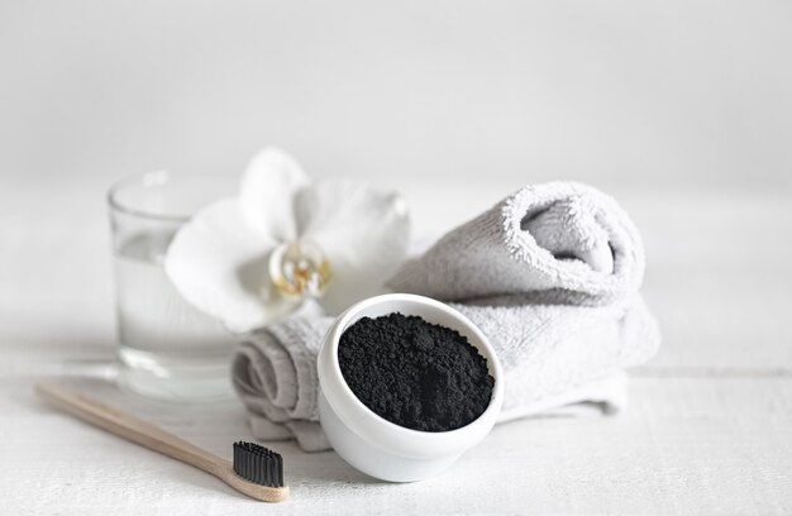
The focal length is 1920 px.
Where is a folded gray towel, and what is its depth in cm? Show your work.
Position in the image: (510, 294)
Edges: (237, 388), (643, 267)
Apparent size = √((643 − 237)² + (388 − 267)²) = 424 px
Real size ≈ 15.9 cm
Depth = focal length × real size / apparent size = 1920 × 15.9 / 424 = 72.0 cm
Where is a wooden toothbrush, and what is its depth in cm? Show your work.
Position in the image: (235, 474)
Edges: (36, 388), (286, 487)
Apparent size = √((286 − 36)² + (487 − 388)²) = 269 px
Real size ≈ 9.9 cm
Depth = focal length × real size / apparent size = 1920 × 9.9 / 269 = 70.7 cm
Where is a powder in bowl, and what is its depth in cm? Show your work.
Position in the image: (415, 372)
Edges: (339, 342), (488, 402)
Apparent size = √((488 − 339)² + (402 − 342)²) = 161 px
Real size ≈ 5.7 cm
Depth = focal length × real size / apparent size = 1920 × 5.7 / 161 = 68.0 cm
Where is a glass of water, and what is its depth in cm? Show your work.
Position in the image: (151, 296)
Edges: (148, 175), (179, 400)
Apparent size = √((179 − 148)² + (400 − 175)²) = 227 px
Real size ≈ 9.1 cm
Depth = focal length × real size / apparent size = 1920 × 9.1 / 227 = 77.0 cm
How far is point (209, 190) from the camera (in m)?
0.808
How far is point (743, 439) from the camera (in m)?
0.748
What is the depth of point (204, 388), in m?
0.775
